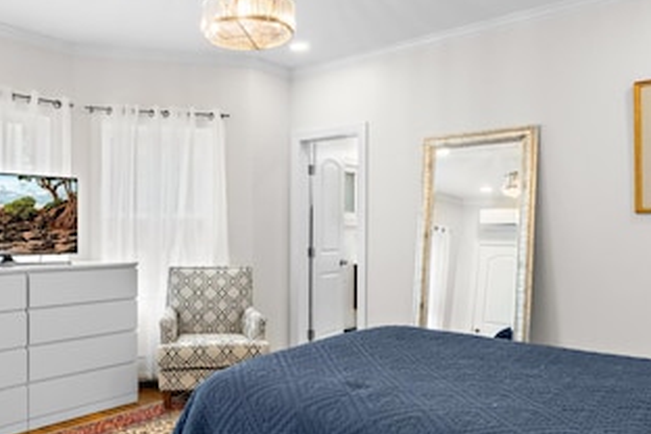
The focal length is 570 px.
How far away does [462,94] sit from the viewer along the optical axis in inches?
170

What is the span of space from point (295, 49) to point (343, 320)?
269cm

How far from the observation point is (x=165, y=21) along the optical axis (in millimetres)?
3909

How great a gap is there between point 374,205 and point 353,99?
91cm

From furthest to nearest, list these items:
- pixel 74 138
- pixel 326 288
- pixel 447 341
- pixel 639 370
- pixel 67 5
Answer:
pixel 326 288 → pixel 74 138 → pixel 67 5 → pixel 447 341 → pixel 639 370

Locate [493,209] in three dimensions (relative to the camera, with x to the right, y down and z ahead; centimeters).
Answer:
(112, -4, 415)

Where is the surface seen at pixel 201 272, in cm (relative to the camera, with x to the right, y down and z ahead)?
(-100, 44, 442)

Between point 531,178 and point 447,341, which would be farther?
point 531,178

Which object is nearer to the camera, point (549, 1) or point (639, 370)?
point (639, 370)

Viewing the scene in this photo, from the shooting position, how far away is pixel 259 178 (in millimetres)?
4989

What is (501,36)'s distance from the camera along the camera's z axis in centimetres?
418

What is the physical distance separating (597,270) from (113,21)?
354cm

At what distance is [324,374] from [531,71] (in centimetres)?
291

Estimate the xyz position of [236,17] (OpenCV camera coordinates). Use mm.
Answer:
(-390, -836, 2434)

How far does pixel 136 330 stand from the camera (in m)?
4.08

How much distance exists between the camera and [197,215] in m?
4.67

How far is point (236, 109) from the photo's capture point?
16.0 feet

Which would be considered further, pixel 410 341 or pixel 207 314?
pixel 207 314

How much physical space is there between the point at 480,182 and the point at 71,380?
3.11 meters

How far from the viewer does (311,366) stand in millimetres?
2057

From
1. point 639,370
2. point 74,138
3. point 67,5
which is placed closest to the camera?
point 639,370

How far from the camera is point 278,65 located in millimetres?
5085

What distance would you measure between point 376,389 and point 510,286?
2.42 meters
